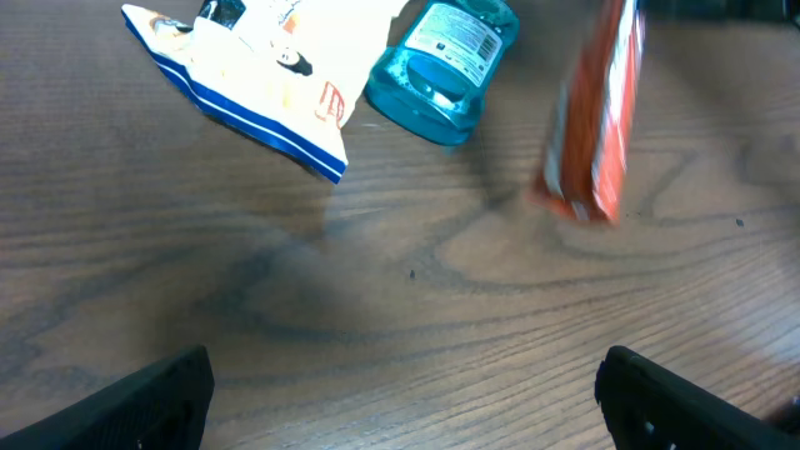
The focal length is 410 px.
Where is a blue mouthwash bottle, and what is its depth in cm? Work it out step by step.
Pixel: (431, 74)
Opposite edges: (401, 41), (489, 81)
Span in the image = √((489 - 401)² + (81 - 41)²) = 97 px
Real span ≈ 6.4 cm
Depth = focal length × real span / span in the image = 410 × 6.4 / 97 = 27.1 cm
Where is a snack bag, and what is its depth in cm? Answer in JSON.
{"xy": [270, 60], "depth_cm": 20.4}
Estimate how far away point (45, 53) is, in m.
0.222
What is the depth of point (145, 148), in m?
0.219
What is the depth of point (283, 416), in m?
0.191
